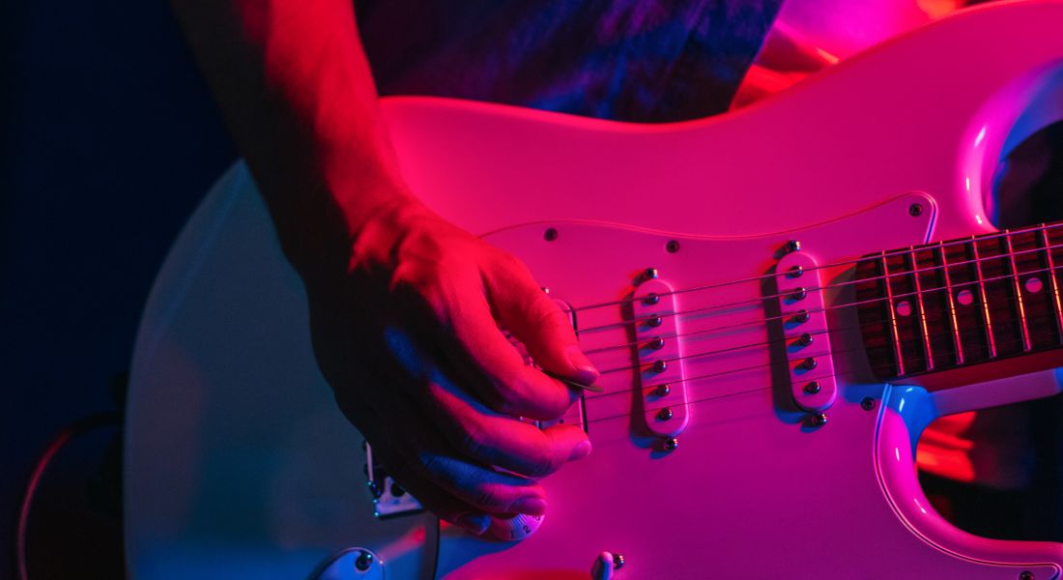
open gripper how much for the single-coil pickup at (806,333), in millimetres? roughly 20 millimetres
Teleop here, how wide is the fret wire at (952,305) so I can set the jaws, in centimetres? It measures about 0.3 centimetres.
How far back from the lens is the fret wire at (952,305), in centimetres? It's 43.9 centimetres away.
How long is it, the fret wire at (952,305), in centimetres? It's about 5.3 centimetres long.
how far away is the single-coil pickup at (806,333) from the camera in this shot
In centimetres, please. The depth is 45.0 centimetres.
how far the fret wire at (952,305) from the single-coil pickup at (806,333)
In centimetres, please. Straight line: 6.2 centimetres.
